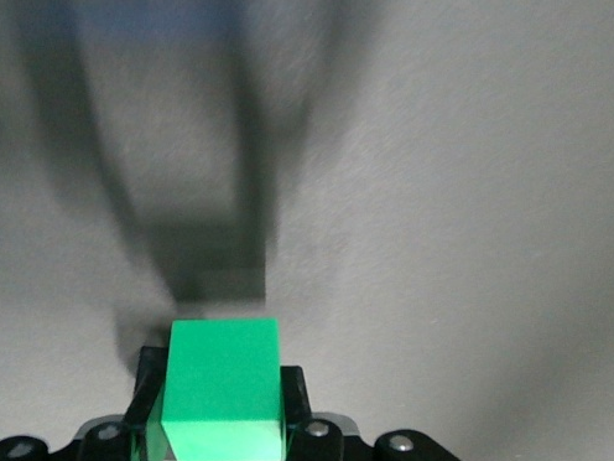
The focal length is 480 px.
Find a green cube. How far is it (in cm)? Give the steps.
Pixel: (224, 393)
Edges: (164, 392), (280, 389)
Size in the image = sqrt((280 - 164)**2 + (392 - 389)**2) = 116 px
Real size ~ 3.4 cm
Distance = focal length * real size / size in the image = 480 * 3.4 / 116 = 14.1 cm
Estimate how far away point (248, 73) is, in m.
0.12
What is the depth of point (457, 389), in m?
0.24
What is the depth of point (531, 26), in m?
0.11
